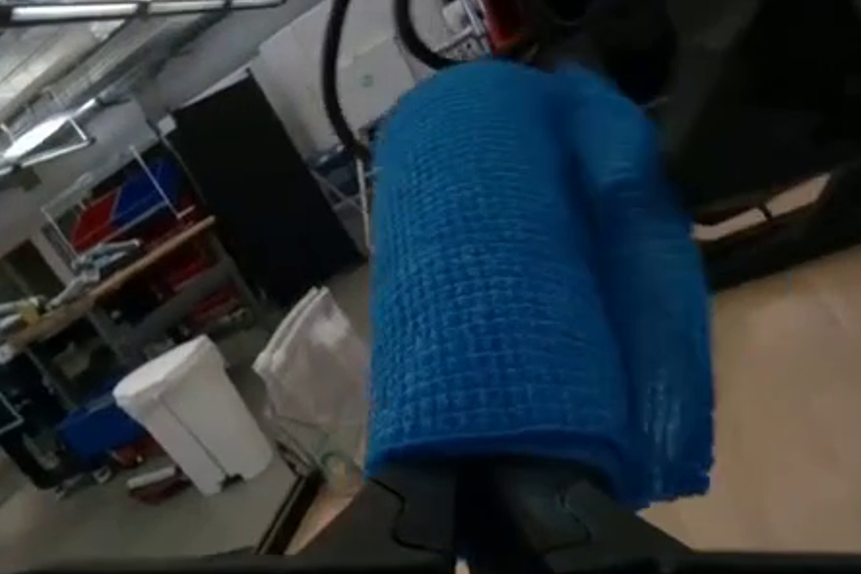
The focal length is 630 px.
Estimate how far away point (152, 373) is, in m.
2.595
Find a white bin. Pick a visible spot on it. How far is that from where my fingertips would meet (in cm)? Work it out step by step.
Where the fingertips would meet: pixel (461, 429), depth ~ 11.0 cm
White bin: pixel (177, 392), depth ~ 251.8 cm
Forward = object depth - fingertip depth = 251.8 - 11.0 = 240.8 cm
Right of the fingertips ~ -91.8 cm
Down from the fingertips ~ 27.4 cm
Distance = sqrt(forward**2 + right**2 + down**2) = sqrt(240.8**2 + (-91.8)**2 + 27.4**2) = 259.2 cm
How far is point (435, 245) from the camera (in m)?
0.107
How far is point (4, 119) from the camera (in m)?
5.137
